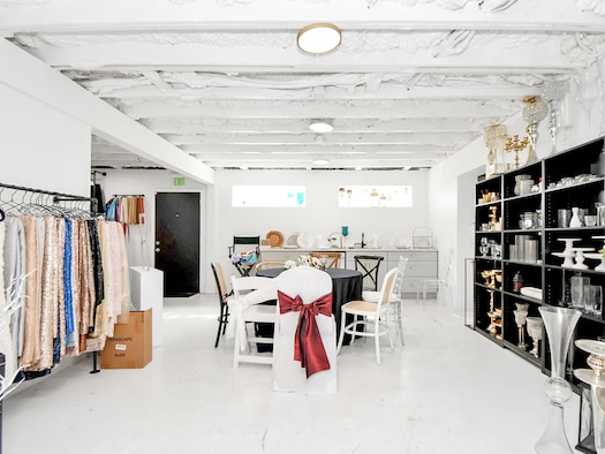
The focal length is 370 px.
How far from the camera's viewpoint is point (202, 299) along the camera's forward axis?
715 centimetres

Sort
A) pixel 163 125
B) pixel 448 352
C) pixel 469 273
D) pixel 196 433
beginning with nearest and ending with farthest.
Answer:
pixel 196 433 < pixel 448 352 < pixel 163 125 < pixel 469 273

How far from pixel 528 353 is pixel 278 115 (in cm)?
354

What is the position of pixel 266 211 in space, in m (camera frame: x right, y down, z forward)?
(-0.73, -0.32, 7.87)

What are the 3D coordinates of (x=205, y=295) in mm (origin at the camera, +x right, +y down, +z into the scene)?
(-1902, 1362, 7538)

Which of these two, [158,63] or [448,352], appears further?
[448,352]

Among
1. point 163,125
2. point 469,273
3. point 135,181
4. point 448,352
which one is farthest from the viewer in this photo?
point 135,181

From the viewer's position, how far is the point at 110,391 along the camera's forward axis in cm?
293

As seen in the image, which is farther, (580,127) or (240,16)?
(580,127)

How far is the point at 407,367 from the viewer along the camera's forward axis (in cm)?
334

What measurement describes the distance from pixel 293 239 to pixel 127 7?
18.1ft

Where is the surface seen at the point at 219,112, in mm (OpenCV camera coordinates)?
(-924, -1288, 4303)

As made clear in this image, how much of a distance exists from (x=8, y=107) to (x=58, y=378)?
214 cm

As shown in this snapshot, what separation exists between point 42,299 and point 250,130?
9.95 feet

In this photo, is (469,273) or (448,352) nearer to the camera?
(448,352)

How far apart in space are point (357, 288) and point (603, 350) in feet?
9.31

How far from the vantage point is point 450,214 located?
6.24 m

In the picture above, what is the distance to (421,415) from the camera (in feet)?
7.94

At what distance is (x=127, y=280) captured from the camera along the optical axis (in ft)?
11.3

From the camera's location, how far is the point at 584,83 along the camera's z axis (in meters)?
2.90

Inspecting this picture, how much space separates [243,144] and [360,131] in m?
1.91

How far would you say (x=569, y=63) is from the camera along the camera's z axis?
111 inches

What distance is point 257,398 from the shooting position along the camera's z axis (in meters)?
2.73
